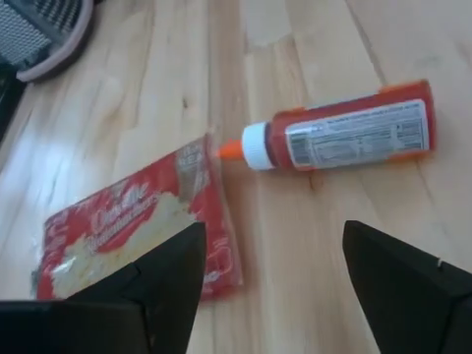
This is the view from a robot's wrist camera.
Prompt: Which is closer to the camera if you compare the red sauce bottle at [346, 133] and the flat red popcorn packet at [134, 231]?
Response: The red sauce bottle is closer.

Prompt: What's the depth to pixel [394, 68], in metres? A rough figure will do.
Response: Looks like 0.19 m.

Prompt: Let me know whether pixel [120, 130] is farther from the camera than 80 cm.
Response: no

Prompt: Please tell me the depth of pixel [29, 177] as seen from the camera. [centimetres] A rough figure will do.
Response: I'd say 35 cm.

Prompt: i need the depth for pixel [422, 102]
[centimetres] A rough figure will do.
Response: Somewhere near 13 cm.

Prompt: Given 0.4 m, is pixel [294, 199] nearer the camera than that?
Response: yes

